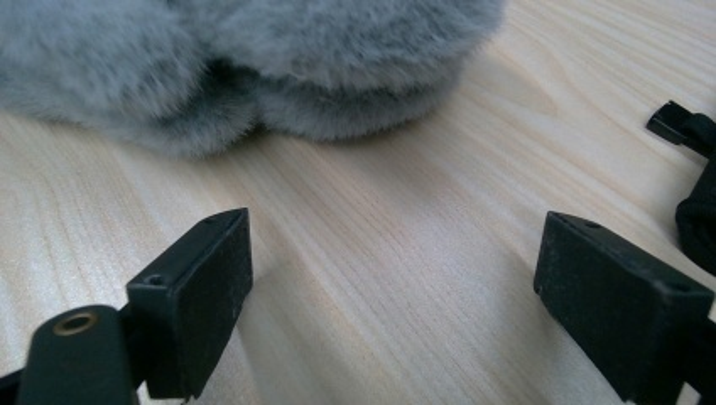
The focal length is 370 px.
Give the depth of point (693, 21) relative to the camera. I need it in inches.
6.2 inches.

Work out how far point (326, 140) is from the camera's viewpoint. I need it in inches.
5.0 inches.

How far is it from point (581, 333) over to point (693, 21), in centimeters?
16.8 centimeters.

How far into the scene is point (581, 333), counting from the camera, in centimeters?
7.3 centimeters.

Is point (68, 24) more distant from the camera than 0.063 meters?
Yep.

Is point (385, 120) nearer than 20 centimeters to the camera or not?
Yep.

